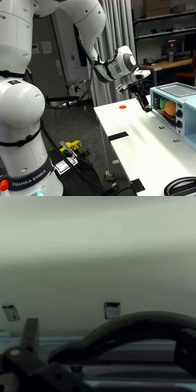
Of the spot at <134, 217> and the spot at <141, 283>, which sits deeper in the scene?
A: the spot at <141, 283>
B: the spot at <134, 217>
A
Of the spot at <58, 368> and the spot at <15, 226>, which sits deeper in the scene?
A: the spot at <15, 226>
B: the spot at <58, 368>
A
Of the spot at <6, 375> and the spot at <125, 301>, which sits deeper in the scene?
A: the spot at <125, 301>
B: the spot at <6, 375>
A
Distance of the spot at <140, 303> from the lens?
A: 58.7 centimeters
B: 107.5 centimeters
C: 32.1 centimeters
C
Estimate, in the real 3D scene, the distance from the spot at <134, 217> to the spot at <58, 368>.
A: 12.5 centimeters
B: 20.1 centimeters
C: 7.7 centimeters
B
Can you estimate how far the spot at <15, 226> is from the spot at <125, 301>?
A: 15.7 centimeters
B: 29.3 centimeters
A
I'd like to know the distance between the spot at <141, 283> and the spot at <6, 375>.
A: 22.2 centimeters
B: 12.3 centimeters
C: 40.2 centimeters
A
